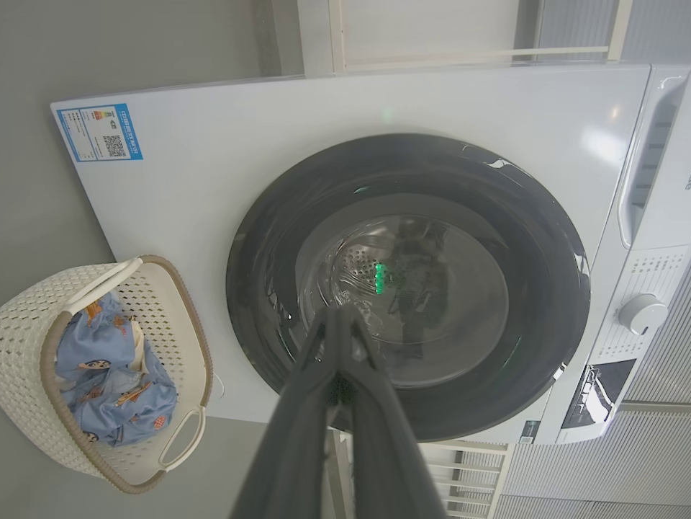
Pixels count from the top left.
the surface at (104, 220) vs the surface at (579, 259) farther: The surface at (104, 220).
distance from camera to the surface at (548, 324): 45.5 centimetres.
depth reading for the surface at (263, 316): 52.1 centimetres.
the surface at (100, 373) distance from viewpoint: 51.2 centimetres.
camera distance difference the surface at (178, 331) vs the surface at (594, 251): 15.7 centimetres.
distance the surface at (263, 316) to the surface at (548, 324): 38.1 centimetres.
